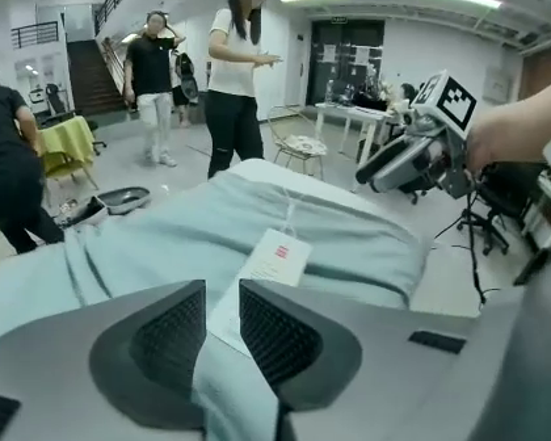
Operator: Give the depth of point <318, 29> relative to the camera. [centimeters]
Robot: 386.0 centimeters
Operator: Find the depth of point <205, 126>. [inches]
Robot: 134.8 inches
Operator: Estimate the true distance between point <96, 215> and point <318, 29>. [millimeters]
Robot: 6255 millimeters
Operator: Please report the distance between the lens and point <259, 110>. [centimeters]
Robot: 372.8 centimeters
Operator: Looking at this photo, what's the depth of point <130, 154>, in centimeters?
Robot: 211.0 centimeters
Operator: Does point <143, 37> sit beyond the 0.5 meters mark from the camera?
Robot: Yes
